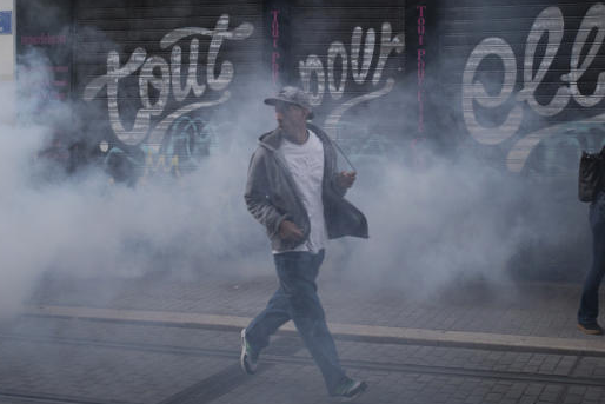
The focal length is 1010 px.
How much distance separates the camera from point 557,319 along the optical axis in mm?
7730

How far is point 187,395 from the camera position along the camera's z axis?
5.71m

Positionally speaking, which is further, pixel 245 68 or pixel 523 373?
pixel 245 68

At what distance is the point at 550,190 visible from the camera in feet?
30.7

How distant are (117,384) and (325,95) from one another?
4.99 m

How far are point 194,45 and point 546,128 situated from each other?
386 centimetres

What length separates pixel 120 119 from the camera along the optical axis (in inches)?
443

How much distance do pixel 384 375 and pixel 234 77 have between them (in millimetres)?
5219

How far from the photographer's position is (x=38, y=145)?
926 cm

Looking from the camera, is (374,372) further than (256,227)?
No

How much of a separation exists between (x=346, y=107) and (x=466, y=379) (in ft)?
15.1

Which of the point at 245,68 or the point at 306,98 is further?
the point at 245,68

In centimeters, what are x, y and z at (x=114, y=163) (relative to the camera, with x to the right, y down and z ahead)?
(-209, -43, 1121)

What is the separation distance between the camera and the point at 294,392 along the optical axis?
5.76m

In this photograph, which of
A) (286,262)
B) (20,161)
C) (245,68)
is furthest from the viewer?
(245,68)

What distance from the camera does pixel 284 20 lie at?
1038 centimetres

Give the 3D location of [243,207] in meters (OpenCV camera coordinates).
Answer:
(-0.59, 0.06, 9.94)

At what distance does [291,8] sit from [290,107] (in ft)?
16.2

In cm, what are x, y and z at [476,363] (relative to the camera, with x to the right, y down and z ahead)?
(110, 102, 644)

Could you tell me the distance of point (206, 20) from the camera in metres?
10.8

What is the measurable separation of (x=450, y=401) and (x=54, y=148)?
6727 millimetres

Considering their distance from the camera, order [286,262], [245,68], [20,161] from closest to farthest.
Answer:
[286,262] < [20,161] < [245,68]

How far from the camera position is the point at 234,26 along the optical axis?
10614mm
